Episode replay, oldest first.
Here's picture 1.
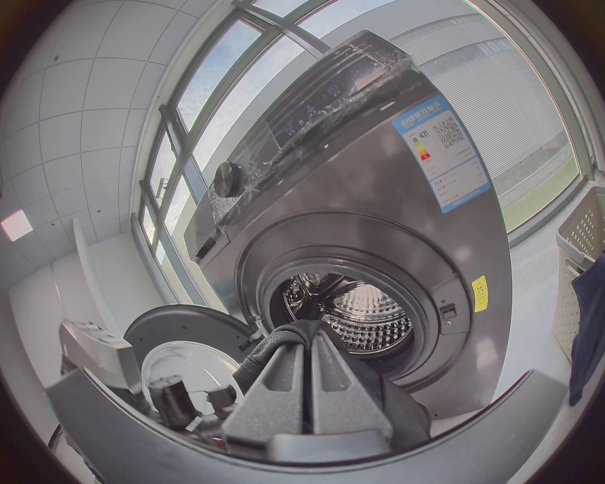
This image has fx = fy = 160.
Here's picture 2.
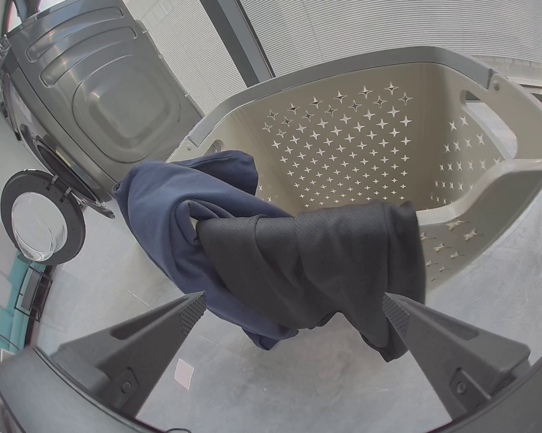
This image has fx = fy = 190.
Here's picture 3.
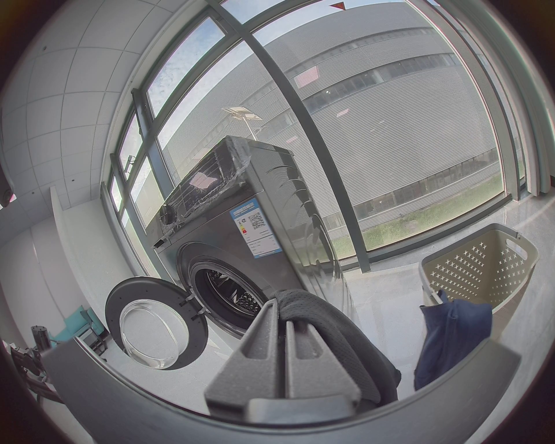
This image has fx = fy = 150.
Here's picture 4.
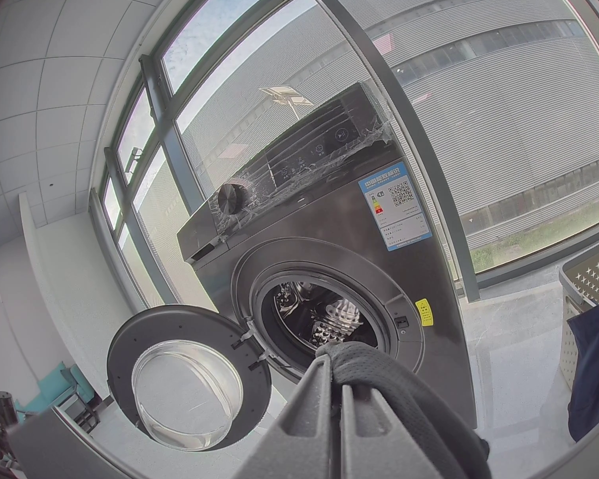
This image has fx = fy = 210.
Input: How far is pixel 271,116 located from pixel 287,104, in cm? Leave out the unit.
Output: 12.8
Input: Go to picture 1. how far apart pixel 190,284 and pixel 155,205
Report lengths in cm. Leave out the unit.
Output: 143.5
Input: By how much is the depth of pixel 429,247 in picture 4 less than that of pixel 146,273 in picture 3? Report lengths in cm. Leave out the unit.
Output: 233.6
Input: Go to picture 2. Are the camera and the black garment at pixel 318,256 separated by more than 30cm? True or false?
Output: False
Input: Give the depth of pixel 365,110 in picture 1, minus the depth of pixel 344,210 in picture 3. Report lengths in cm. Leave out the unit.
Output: -68.1
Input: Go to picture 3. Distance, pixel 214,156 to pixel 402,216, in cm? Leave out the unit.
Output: 113.4
